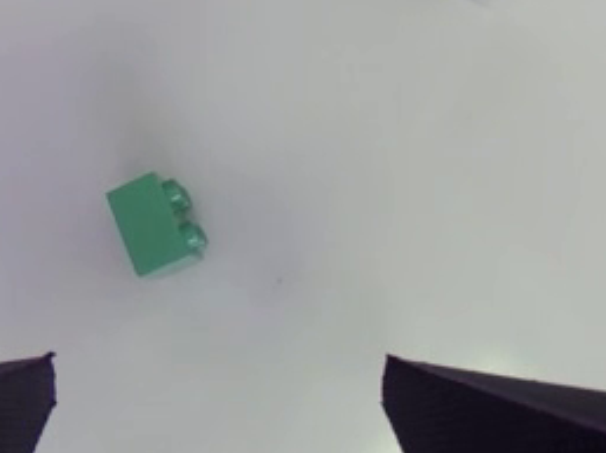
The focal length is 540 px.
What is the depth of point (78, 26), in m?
0.22
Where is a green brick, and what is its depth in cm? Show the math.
Position in the image: (153, 221)
Endpoints: (138, 176), (174, 265)
Span in the image = sqrt((174 - 138)^2 + (265 - 176)^2) = 96 px
True span ≈ 3.3 cm
Depth = focal length * true span / span in the image = 540 * 3.3 / 96 = 18.6 cm
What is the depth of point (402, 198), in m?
0.20
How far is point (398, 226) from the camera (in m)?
0.20
